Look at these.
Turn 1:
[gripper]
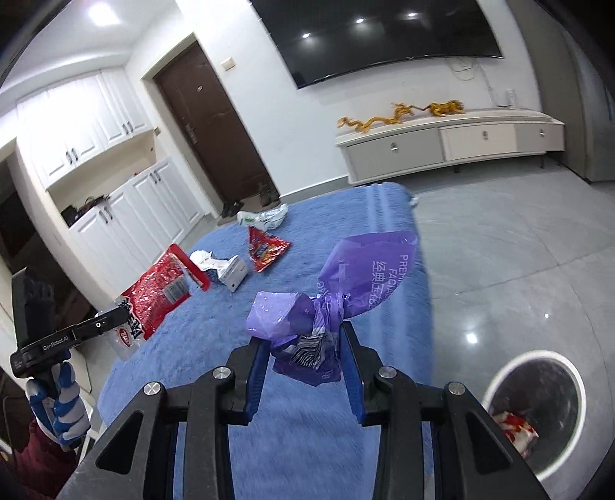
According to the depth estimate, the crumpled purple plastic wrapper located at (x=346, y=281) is 12 centimetres from the camera.
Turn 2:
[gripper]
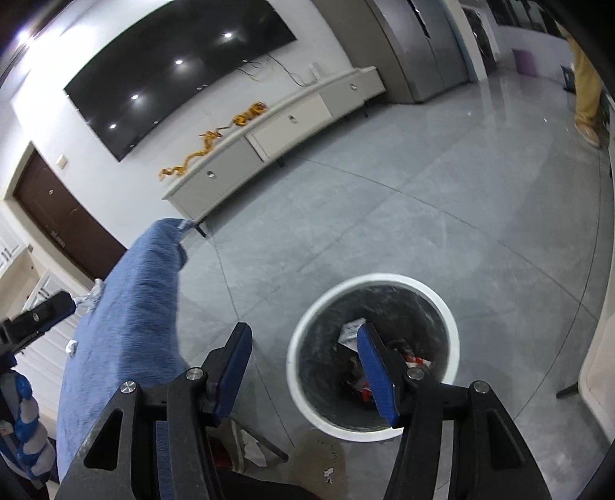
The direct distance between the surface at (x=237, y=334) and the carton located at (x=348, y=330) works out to 33 centimetres.
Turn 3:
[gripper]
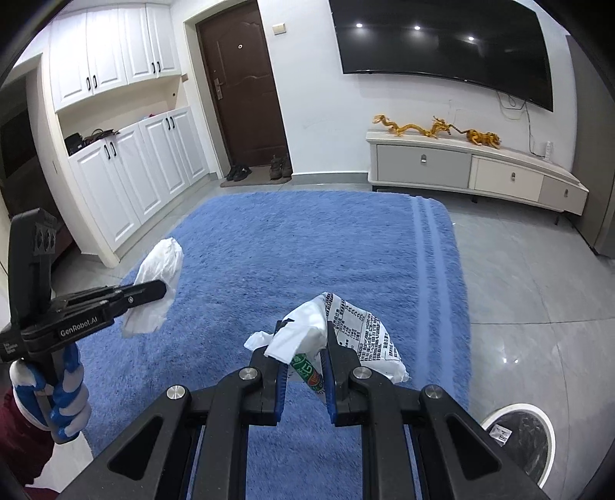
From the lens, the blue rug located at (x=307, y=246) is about 36 centimetres away.
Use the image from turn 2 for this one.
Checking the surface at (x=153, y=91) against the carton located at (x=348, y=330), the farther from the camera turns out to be the surface at (x=153, y=91).
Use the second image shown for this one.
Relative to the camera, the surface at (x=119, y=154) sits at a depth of 109 centimetres.
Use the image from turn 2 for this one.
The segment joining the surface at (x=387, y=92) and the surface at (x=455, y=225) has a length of 153 centimetres.
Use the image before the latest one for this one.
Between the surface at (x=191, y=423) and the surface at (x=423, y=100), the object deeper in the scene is the surface at (x=423, y=100).
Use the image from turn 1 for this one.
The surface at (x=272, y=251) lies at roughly 41 centimetres from the camera.
